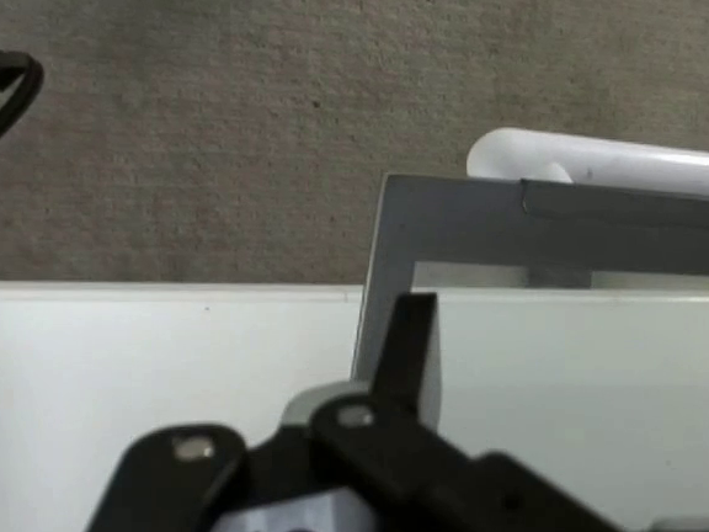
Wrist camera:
What distance is the surface at 6,461 from the camera at, in cm?
=> 29.9
What distance is the surface at 671,463 from the camera at, in cm?
=> 35.3
What distance is the surface at 326,373 from the camera at, in cm?
=> 31.3
What distance is the surface at 118,48 from the camera at, in cm?
=> 100.3
